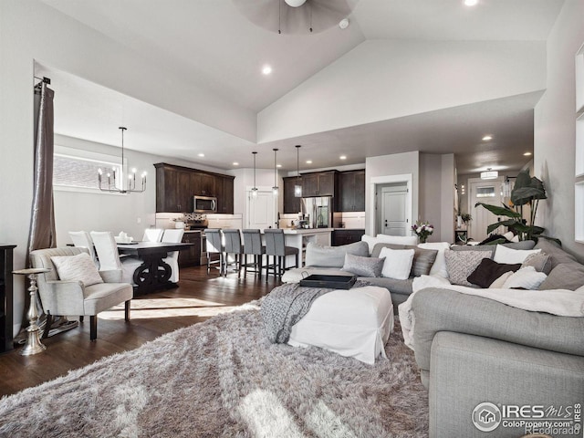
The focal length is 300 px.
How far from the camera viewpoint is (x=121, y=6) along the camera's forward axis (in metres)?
3.38

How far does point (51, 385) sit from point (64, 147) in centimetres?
508

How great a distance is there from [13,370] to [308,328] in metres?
2.33

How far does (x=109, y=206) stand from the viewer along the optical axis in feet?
20.8

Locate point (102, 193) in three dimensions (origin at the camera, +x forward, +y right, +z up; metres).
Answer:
(6.19, -3.92, 0.52)

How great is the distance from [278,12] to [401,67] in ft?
7.62

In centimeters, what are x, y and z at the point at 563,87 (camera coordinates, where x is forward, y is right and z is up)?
(304, 277, 134)

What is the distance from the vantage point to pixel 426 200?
7.30 m

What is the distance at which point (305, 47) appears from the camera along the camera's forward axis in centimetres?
478

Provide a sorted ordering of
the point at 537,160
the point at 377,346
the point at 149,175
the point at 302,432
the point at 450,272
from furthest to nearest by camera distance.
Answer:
the point at 149,175 → the point at 537,160 → the point at 450,272 → the point at 377,346 → the point at 302,432

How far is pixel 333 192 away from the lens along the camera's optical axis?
28.9ft

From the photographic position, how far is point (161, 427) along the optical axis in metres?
1.60

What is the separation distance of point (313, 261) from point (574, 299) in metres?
3.19

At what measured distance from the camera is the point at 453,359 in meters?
1.19

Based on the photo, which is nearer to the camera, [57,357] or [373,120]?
[57,357]

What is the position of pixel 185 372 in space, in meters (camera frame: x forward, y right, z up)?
(2.17, -0.77, -1.12)

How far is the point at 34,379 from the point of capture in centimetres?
216

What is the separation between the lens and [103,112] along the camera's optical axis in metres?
4.47

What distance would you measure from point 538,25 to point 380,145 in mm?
3218

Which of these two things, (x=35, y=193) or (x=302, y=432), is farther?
(x=35, y=193)

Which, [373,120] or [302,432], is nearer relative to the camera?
[302,432]

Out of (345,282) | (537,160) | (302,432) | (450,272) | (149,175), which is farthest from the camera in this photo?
(149,175)

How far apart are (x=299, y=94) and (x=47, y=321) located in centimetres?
510
